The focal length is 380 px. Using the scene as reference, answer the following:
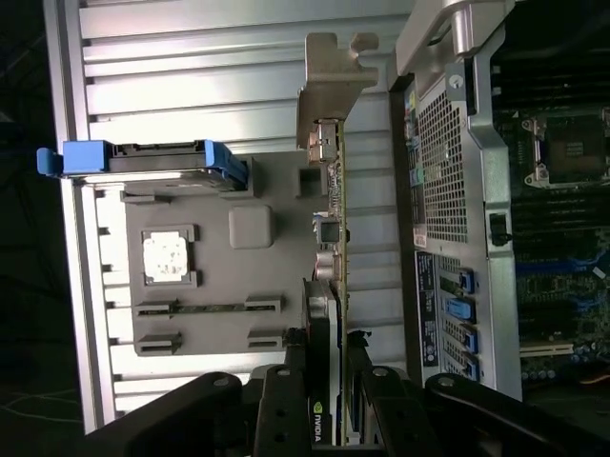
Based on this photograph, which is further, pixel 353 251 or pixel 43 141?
pixel 43 141

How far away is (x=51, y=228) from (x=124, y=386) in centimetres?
104.3

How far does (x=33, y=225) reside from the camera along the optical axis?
121.8 cm

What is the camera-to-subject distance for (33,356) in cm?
123.6

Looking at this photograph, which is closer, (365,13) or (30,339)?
(365,13)

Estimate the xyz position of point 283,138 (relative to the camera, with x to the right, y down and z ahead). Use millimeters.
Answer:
(-21, -99, 393)

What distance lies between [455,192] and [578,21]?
0.19m

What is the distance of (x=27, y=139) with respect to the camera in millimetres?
1214

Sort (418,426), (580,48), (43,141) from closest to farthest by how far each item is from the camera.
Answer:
(418,426) → (580,48) → (43,141)

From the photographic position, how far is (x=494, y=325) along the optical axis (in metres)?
0.23

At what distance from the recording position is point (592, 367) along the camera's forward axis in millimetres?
369

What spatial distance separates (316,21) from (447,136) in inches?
8.21

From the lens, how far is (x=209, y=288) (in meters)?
0.39

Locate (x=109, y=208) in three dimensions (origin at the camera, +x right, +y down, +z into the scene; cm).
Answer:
(-20.7, -2.6, 39.7)

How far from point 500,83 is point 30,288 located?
142.4 cm

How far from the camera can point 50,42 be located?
1.284 feet

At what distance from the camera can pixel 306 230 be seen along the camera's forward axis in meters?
0.39

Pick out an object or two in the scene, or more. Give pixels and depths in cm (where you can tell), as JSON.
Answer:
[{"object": "metal bracket", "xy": [332, 81], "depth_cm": 12.3}, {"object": "gpu", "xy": [334, 219]}]
